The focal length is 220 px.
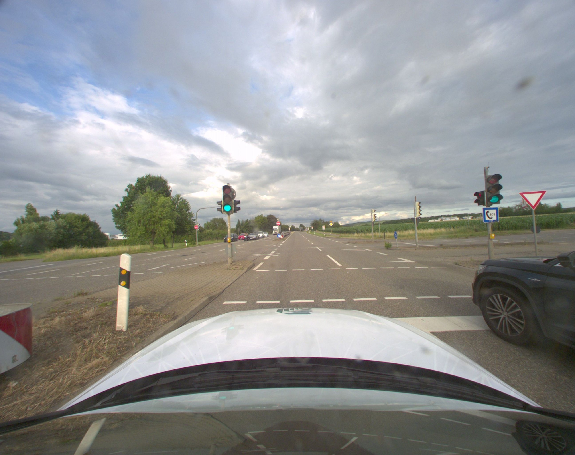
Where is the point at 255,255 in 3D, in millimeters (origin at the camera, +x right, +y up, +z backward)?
(-2305, -1831, -13702)

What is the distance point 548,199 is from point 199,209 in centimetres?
3550

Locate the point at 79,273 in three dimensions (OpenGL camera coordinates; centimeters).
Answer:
(-1021, -225, -1039)

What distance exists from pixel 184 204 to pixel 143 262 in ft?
92.3

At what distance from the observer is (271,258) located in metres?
12.0

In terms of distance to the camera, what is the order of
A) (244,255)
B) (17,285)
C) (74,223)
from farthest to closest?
(74,223) → (244,255) → (17,285)

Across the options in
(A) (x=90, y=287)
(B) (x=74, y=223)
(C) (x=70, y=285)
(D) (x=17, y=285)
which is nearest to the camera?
(A) (x=90, y=287)

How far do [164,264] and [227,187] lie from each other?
6.12 m

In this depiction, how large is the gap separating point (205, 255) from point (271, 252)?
4.71 meters

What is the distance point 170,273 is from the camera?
8078mm

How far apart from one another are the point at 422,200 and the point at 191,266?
16144mm

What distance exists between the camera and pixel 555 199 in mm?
8304

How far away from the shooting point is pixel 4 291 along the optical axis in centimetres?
722

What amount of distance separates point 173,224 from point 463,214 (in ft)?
110

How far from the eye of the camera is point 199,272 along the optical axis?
7884 mm

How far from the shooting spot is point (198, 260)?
1213 centimetres

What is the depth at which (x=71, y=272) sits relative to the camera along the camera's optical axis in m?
11.1

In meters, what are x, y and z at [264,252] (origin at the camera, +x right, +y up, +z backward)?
(-1.93, -1.86, -15.44)

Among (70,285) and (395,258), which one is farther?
(395,258)

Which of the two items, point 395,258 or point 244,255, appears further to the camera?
point 244,255

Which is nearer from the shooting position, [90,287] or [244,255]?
[90,287]

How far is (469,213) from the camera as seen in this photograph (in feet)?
29.4

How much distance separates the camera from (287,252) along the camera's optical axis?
15768mm
